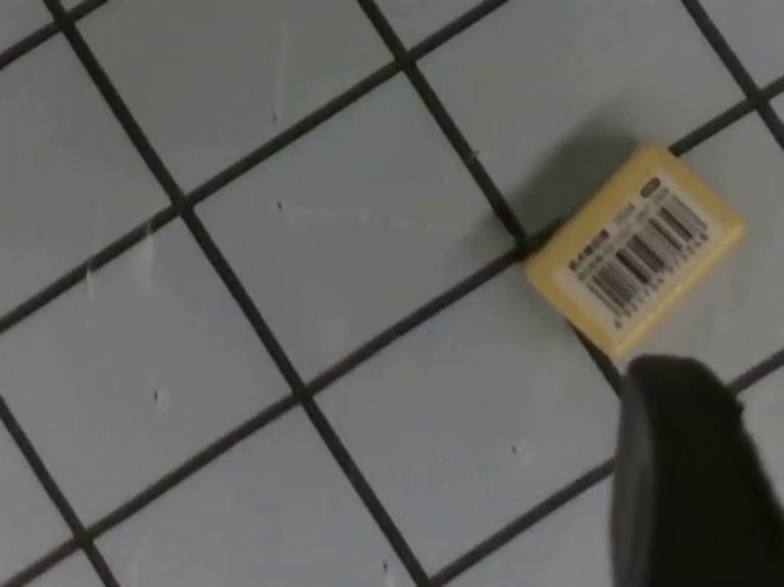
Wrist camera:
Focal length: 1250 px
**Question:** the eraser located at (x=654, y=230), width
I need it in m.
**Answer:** 0.028

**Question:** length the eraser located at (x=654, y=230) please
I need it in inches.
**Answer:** 1.6

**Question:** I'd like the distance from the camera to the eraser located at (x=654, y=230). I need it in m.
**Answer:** 0.273

